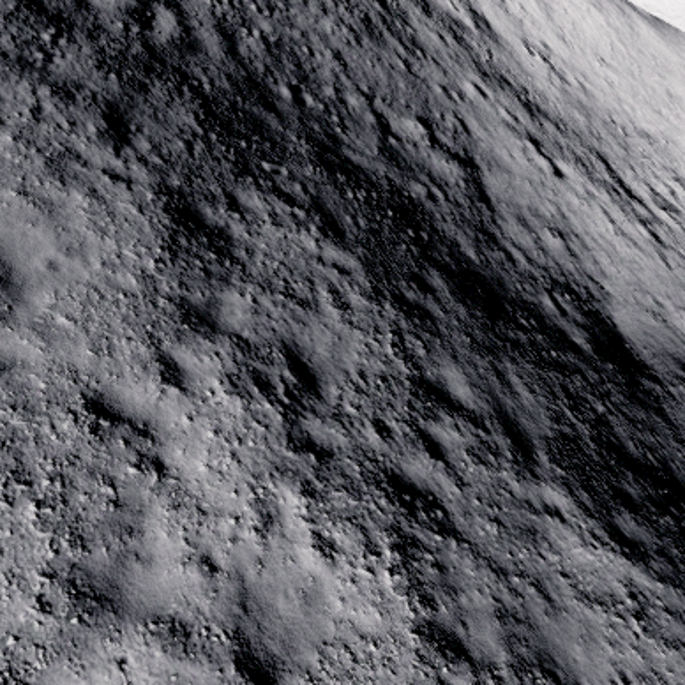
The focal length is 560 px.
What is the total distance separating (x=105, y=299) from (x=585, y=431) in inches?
350

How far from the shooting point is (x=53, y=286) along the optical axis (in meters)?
8.30

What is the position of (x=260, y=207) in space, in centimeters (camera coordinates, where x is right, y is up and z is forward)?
(-153, 262, 1132)

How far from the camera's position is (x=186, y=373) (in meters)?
8.30

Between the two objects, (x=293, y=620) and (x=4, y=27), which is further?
(x=4, y=27)

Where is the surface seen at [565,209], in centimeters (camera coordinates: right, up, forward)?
(782, 464, 1887)

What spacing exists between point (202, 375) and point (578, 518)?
654 cm

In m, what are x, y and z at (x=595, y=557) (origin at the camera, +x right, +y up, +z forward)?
(4.14, -3.50, 8.71)

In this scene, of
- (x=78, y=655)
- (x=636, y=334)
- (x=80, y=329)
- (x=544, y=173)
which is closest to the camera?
(x=78, y=655)

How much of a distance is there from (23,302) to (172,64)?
7.41 meters

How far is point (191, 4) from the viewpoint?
48.8 feet

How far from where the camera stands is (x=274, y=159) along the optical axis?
495 inches

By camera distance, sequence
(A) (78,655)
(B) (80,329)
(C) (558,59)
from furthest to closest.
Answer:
(C) (558,59) → (B) (80,329) → (A) (78,655)

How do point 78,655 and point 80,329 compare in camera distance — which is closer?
point 78,655

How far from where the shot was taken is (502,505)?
8.79m

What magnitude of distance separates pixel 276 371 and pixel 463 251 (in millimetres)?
6908

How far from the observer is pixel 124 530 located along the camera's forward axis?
6674 mm

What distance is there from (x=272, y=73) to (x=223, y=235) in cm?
671

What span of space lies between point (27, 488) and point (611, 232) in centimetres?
1892

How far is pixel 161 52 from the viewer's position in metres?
13.0

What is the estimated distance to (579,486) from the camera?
32.0 ft

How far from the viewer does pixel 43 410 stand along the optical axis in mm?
7181

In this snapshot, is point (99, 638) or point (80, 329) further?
point (80, 329)
